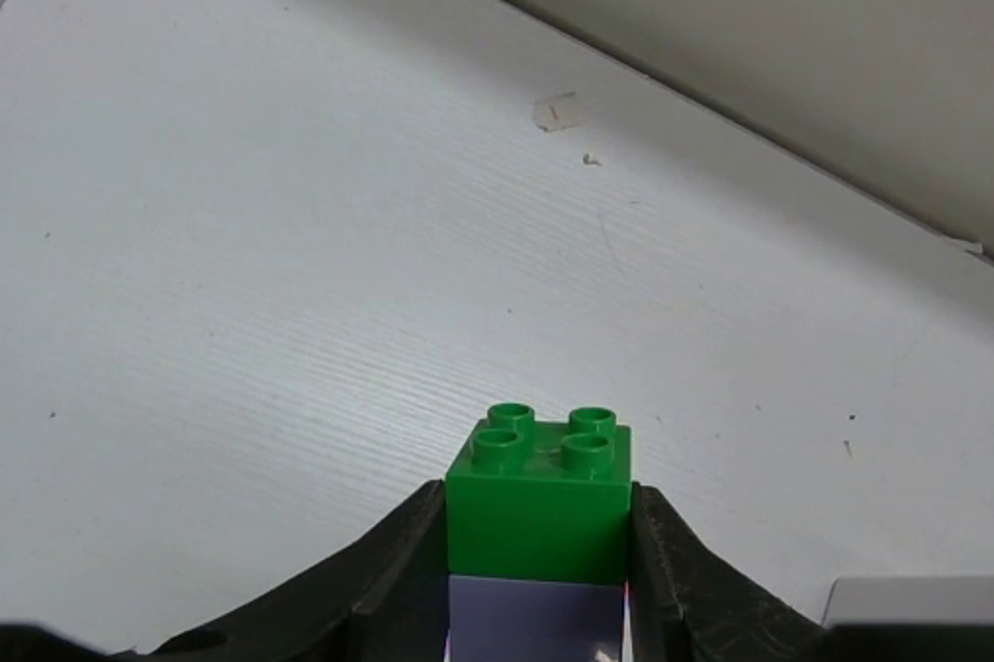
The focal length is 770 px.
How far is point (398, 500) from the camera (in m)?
0.386
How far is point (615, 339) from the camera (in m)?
0.437
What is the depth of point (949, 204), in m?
0.516
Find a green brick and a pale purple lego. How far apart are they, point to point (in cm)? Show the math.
Green brick: pixel (537, 492), depth ~ 12.9 cm
Pale purple lego: pixel (507, 623), depth ~ 13.7 cm
Offset across the image ~ 2.5 cm
Depth offset = 13.7 - 12.9 = 0.8 cm
Straight-line distance = sqrt(offset across the image**2 + depth offset**2) = sqrt(2.5**2 + 0.8**2) = 2.6 cm
